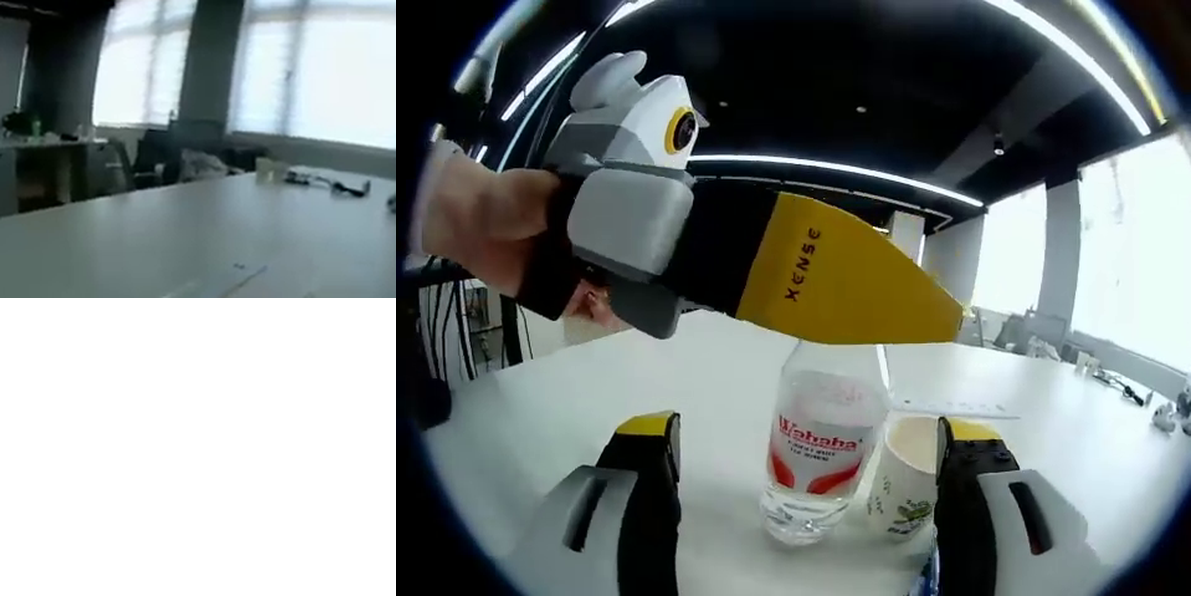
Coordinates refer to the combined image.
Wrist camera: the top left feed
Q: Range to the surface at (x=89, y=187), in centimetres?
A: approximately 322.6 centimetres
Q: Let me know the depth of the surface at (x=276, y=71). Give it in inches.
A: approximately 108.7 inches
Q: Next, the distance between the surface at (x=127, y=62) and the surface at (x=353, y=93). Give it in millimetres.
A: approximately 2812 millimetres
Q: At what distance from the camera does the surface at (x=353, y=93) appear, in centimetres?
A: approximately 233.4 centimetres
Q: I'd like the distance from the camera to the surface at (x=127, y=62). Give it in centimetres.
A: approximately 403.2 centimetres
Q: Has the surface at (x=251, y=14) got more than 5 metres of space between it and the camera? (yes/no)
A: no
